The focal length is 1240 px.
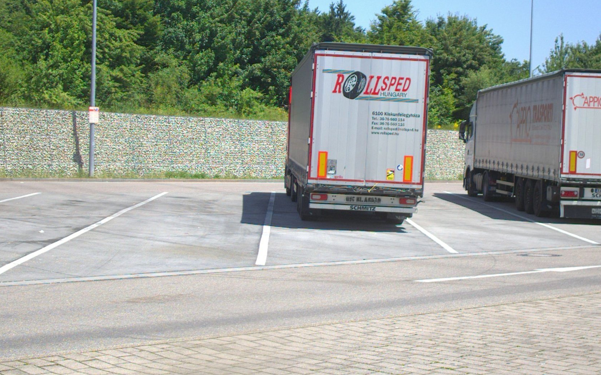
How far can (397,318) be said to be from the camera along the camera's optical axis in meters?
11.2

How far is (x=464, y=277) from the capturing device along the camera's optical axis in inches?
679

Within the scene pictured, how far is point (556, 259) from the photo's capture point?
2118cm

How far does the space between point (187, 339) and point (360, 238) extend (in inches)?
560

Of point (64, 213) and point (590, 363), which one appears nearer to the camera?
point (590, 363)

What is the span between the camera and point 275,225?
1065 inches

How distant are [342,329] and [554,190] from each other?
2504cm

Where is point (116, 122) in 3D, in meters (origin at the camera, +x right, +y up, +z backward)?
(-7.37, 2.60, -49.43)

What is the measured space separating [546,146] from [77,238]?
1734 cm

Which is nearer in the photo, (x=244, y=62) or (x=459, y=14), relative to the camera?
(x=244, y=62)

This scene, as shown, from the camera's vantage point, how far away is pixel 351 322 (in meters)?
11.3

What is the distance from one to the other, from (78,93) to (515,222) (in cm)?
2354

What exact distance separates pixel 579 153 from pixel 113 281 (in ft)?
59.9

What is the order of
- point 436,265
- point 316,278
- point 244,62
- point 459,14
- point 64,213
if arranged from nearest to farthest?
point 316,278 < point 436,265 < point 64,213 < point 244,62 < point 459,14

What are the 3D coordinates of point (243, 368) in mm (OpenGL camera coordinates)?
(-394, -1236, -8482)

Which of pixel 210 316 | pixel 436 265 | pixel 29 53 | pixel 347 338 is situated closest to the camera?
pixel 347 338

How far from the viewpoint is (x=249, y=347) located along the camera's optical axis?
9282 millimetres

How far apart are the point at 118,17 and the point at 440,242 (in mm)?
31412

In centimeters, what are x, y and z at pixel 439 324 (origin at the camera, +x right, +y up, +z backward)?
(122, -119, -1086)

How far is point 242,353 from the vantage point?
9041 millimetres

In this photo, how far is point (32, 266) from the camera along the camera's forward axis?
17456 millimetres

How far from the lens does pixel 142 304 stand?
13251 mm

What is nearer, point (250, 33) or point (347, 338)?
point (347, 338)
